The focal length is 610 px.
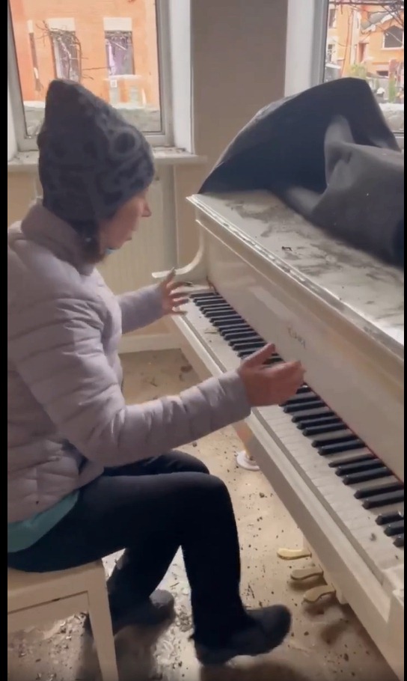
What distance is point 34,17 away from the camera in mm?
2436

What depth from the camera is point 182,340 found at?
1.57m

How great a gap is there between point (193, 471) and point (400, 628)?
2.00 feet

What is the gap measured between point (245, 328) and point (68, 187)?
25.9 inches

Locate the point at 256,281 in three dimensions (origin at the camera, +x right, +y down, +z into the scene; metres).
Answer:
(0.12, -0.13, 1.35)

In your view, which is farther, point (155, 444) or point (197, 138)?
point (197, 138)

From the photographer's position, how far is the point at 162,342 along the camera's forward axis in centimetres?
285

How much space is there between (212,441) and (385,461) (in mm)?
1237

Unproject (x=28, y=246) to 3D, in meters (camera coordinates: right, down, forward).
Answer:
(-0.26, -0.14, 0.92)

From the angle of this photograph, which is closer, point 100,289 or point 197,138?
point 100,289

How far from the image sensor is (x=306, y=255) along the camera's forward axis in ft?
3.78

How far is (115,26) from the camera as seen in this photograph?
2504mm

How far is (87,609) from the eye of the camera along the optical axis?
1019 millimetres

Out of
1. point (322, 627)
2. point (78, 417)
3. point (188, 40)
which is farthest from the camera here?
point (188, 40)

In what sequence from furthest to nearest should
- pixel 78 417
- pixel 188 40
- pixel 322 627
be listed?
pixel 188 40 → pixel 322 627 → pixel 78 417

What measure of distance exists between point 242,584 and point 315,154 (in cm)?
111

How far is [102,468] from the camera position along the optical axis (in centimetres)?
105

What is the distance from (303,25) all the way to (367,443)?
196 centimetres

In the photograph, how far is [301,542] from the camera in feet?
5.34

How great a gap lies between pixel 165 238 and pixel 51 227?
5.72 ft

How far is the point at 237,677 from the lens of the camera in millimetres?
1256

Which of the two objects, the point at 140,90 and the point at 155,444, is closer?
the point at 155,444

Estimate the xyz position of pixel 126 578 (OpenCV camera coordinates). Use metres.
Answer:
(-0.16, 0.49, 1.26)
